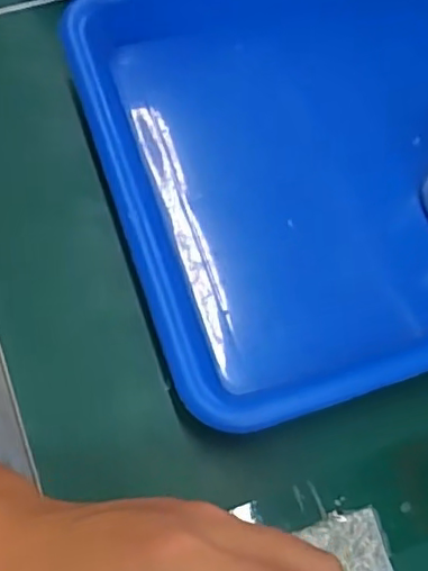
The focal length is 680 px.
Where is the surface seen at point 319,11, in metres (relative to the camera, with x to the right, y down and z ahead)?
(0.064, -0.164, 0.419)

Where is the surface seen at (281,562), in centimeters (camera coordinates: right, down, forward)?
(2.2, 9.1, 21.6)

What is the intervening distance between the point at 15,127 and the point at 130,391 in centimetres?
16.4

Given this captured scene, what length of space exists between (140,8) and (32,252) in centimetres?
14.6

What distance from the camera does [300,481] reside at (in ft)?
0.991

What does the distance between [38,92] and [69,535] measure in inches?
9.98

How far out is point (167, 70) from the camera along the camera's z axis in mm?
409

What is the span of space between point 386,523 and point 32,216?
23.6cm

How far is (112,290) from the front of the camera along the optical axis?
1.128ft

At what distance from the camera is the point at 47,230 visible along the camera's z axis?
362mm

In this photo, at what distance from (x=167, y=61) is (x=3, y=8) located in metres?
0.096

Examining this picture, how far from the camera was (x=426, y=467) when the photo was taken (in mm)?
308

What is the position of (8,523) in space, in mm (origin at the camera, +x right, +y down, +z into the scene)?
(-75, 87, 244)

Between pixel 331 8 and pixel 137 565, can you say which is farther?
pixel 331 8

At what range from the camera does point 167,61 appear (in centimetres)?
40.6

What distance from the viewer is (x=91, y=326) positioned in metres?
0.341

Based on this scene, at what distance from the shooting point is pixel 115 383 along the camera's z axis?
32.6 centimetres

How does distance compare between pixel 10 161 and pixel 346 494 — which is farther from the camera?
pixel 10 161

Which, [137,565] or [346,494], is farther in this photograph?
[346,494]

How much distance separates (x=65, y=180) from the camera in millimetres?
373

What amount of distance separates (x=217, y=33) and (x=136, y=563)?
12.11 inches

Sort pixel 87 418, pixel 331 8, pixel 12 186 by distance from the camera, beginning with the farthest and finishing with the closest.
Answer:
pixel 331 8
pixel 12 186
pixel 87 418

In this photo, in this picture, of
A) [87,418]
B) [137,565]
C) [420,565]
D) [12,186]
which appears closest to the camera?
[137,565]
